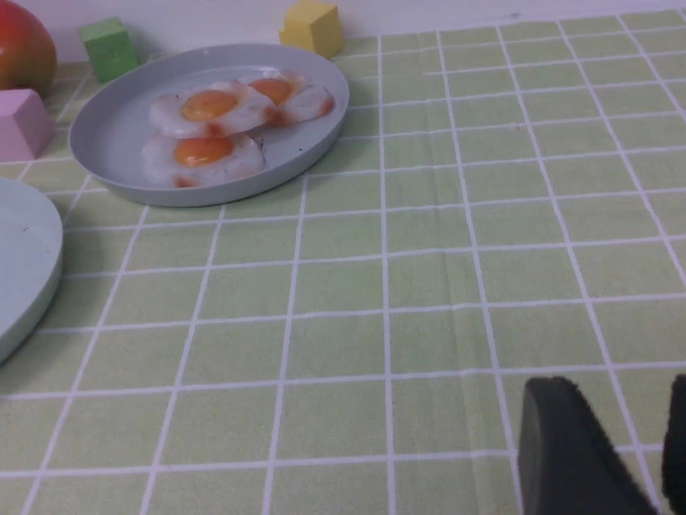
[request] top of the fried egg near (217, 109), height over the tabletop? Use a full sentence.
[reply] Measured up from the tabletop, the highest point of the fried egg near (217, 109) is at 23 mm.
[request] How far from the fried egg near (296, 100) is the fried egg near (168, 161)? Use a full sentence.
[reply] A straight line from the fried egg near (168, 161) to the fried egg near (296, 100) would be 99 mm long.
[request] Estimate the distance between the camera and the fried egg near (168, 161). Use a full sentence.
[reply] The camera sees the fried egg near (168, 161) at a depth of 418 mm.
